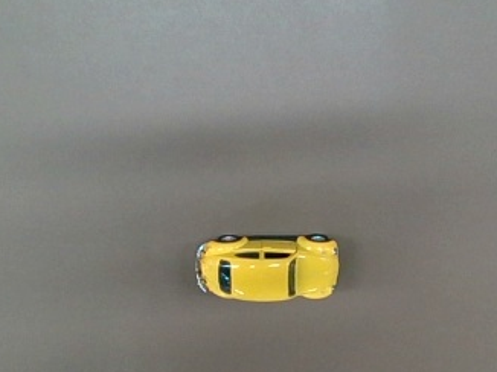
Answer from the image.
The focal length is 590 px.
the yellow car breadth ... 51 mm
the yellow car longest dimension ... 107 mm
